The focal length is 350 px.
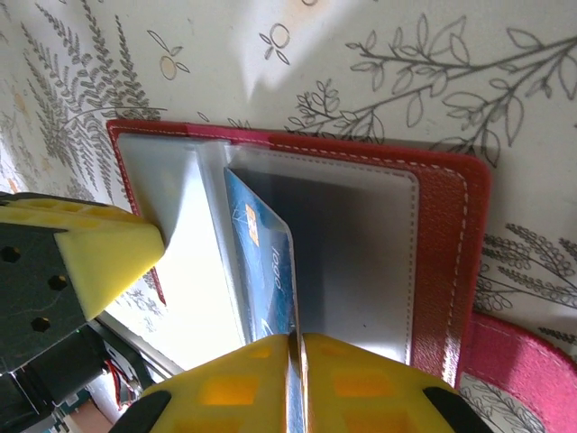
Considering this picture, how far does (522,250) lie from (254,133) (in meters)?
0.076

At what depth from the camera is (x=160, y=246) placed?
0.155m

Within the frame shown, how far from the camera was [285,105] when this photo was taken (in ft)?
0.319

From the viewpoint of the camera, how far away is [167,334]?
0.812 feet

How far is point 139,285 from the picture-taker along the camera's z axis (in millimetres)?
242

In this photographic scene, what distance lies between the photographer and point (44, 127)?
8.89 inches

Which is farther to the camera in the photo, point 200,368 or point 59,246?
point 59,246

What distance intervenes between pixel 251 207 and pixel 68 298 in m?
0.079

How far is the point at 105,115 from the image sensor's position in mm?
166

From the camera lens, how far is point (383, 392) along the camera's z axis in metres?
0.067

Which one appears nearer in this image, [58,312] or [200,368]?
[200,368]

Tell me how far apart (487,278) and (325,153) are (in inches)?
1.95

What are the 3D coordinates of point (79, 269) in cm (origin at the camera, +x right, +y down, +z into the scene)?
(-7.7, 1.9, 12.7)

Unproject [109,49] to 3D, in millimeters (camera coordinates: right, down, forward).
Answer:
(-73, -67, 140)

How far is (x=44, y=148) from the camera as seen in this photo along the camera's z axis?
0.244m

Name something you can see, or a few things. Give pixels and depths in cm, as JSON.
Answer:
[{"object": "pink strip", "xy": [523, 357], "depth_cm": 8.3}, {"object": "red cover", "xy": [446, 244], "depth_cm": 8.2}, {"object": "blue credit card", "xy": [266, 262], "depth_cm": 10.9}]

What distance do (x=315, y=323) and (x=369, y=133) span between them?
2.75 inches

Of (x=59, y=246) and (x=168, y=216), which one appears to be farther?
(x=168, y=216)
